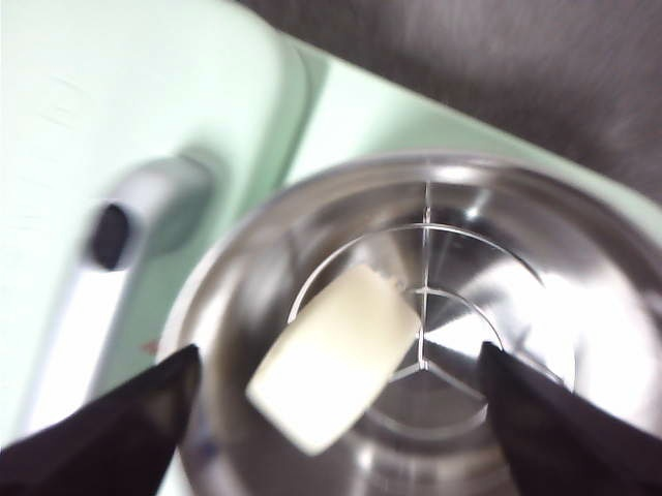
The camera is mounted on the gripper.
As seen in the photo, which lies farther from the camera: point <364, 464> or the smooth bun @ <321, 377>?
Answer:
Point <364, 464>
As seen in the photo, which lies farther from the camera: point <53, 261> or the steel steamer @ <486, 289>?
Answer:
Point <53, 261>
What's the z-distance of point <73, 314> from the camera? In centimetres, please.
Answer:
16.6 centimetres
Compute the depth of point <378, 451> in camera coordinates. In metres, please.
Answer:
0.187 metres
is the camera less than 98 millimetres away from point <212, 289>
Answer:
No
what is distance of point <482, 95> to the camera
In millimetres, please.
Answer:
245 millimetres
